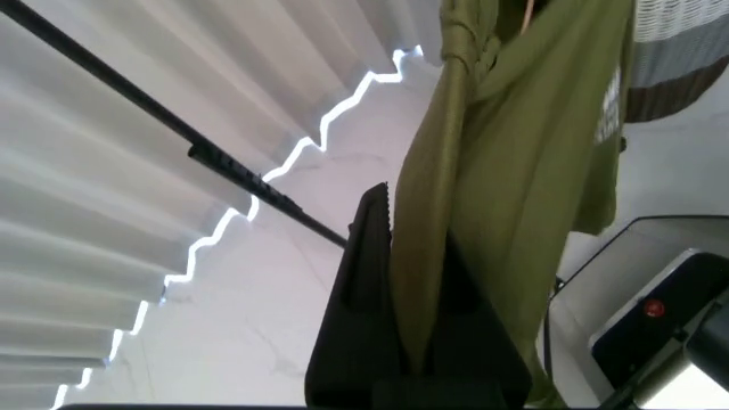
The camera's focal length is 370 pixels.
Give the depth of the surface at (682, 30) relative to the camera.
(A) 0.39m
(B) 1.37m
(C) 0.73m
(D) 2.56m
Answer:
C
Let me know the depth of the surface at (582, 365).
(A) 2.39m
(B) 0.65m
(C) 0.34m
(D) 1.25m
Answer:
B
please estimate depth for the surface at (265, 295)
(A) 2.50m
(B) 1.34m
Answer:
B
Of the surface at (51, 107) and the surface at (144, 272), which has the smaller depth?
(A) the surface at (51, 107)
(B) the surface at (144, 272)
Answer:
A
